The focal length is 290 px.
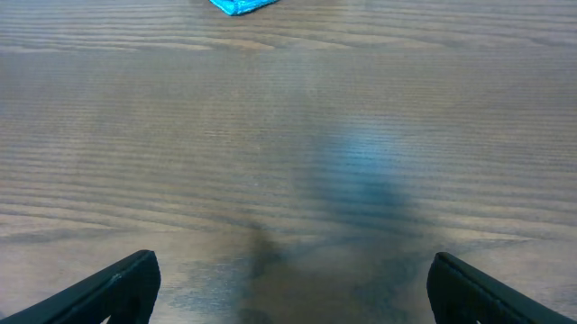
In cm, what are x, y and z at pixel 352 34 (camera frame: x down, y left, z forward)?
(-12.5, -6.1, 28.4)

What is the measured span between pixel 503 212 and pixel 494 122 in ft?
0.247

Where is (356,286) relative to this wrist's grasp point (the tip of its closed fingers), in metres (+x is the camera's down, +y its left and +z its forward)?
(0.039, -0.039, 0.075)

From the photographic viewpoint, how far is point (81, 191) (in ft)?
0.694

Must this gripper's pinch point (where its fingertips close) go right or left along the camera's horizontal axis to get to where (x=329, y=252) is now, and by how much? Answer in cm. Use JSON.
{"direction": "right", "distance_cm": 2.5}

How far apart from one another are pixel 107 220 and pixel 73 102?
12.9 cm

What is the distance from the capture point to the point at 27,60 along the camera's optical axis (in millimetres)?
291

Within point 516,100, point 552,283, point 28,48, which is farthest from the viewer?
point 28,48

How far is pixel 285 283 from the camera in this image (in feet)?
0.569

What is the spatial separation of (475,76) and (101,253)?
1.038ft

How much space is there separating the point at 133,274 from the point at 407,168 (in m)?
0.180

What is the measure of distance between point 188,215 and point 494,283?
0.571 feet

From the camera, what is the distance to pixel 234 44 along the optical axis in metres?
0.286

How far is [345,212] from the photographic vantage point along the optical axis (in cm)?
19.3

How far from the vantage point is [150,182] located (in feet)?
0.696

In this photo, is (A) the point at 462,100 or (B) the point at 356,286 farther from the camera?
(A) the point at 462,100

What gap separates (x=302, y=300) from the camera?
16.8 centimetres

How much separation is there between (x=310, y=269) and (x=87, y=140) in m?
0.203

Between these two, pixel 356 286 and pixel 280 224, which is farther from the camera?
pixel 280 224

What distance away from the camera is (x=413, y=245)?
0.181m

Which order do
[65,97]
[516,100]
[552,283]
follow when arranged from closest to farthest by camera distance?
[552,283], [516,100], [65,97]

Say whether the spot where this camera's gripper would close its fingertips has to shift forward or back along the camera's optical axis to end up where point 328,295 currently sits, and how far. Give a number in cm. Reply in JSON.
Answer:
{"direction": "forward", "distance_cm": 7.4}

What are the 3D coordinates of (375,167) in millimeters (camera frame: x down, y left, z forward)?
(4, -60, 209)

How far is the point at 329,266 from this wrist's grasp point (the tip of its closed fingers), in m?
0.090

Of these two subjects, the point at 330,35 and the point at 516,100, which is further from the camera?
the point at 330,35

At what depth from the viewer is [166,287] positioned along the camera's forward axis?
175mm

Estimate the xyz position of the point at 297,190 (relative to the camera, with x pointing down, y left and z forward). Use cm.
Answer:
(1.9, -0.4, 20.4)
